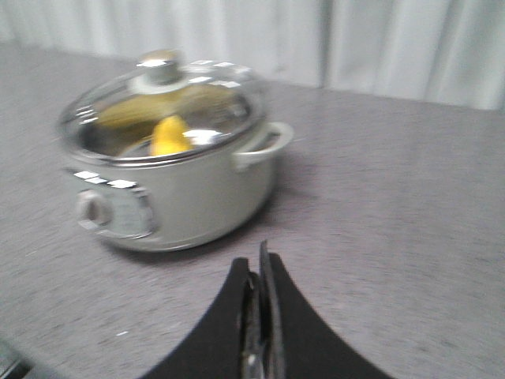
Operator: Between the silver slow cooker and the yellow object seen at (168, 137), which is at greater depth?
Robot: the yellow object
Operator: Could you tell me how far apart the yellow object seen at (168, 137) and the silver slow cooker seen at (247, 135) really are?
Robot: 13.5cm
